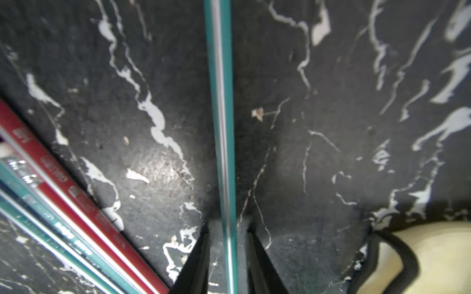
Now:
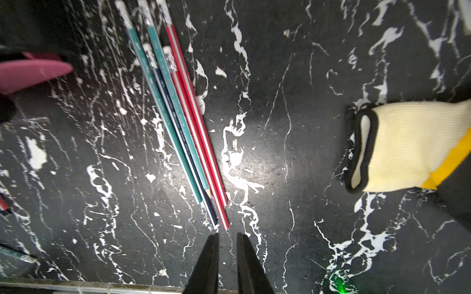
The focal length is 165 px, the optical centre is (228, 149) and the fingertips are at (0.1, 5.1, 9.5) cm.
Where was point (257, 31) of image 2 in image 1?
[197, 111]
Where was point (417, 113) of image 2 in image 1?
out of view
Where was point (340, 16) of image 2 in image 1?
[371, 85]
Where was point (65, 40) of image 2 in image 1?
out of view
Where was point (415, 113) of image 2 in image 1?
out of view
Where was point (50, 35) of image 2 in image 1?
out of view
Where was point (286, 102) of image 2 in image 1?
[262, 214]
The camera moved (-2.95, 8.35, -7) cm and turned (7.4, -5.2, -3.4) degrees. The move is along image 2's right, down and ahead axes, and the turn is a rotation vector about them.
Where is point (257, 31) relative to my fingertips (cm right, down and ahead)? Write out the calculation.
Same point in image 1: (197, 111)
Lens distortion: small
Corrected for the turn = (197, 111) rotated by (-7.4, 5.2, 3.4) degrees = (214, 132)
Shift in y = 132 - 31 = 101 px
Pixels from centre = 132 - 149 = -17 px
Depth = (focal length * move down - pixels from centre * move ahead) / shift = (165 * 8.35 - (-17) * (-7)) / 101 = (1377.75 - 119) / 101 = 1258.75 / 101 = 12.5 cm
Right of the camera: about 2.2 cm
Down from the camera: about -8.3 cm
From the fingertips = (right, down, depth) - fingertips = (2.2, -8.3, 12.5) - (0.1, 5.1, 9.5) = (2.1, -13.4, 3.0) cm
If I closed now, would that point be between the fingertips? no
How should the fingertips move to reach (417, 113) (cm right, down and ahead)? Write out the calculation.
Same point in image 1: out of view, so can't triangulate
Estimated depth: about 12.9 cm
Right of the camera: about 14.8 cm
Down from the camera: about -2.6 cm
From the fingertips = (right, down, depth) - fingertips = (14.8, -2.6, 12.9) - (0.1, 5.1, 9.5) = (14.7, -7.7, 3.4) cm
If I closed now, would that point be between the fingertips? no
